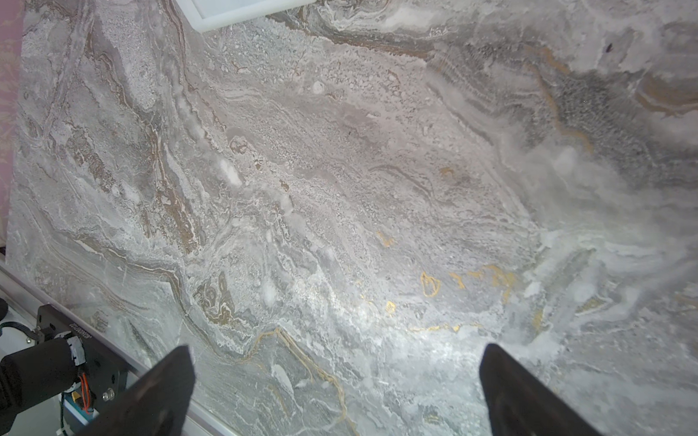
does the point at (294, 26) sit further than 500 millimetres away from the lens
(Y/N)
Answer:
N.
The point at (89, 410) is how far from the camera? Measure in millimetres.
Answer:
373 millimetres.
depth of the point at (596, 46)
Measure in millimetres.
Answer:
168 millimetres.
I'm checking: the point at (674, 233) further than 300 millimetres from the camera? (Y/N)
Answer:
N.
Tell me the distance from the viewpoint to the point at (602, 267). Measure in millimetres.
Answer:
177 millimetres.
